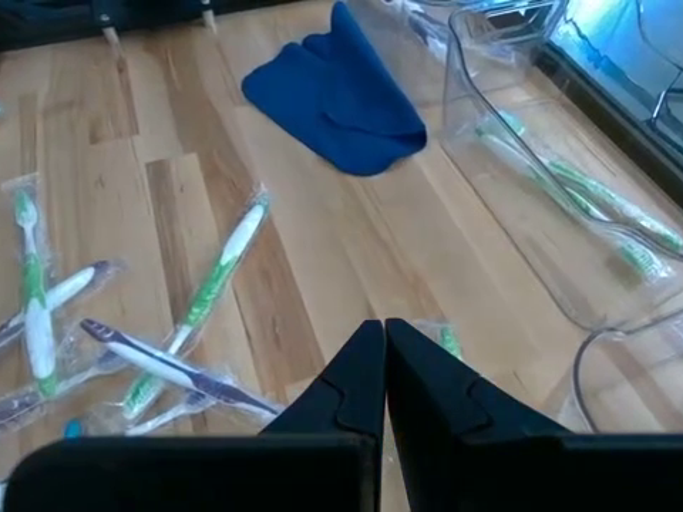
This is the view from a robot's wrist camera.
How far from the camera would you say the point at (436, 252) is? [centimetres]
34.3
the point at (140, 43) or the point at (653, 103) nearer to camera
point at (653, 103)
From this vantage point, how far off is the point at (34, 212)? [centimetres]
35.4
Find the real distance, not the image one, between the point at (289, 374) and the point at (653, 103). [centimetres]
41.4
Taking depth into account, what's the distance between the point at (436, 252) and the point at (484, 403)? [centimetres]
28.4
Any idea how far the point at (140, 43) is from the point at (446, 140)? [centimetres]
34.7
depth of the point at (484, 403)
[centimetres]
6.5
Taking the point at (289, 374) as the closer one, how much farther is the point at (446, 140)? [centimetres]
12.8
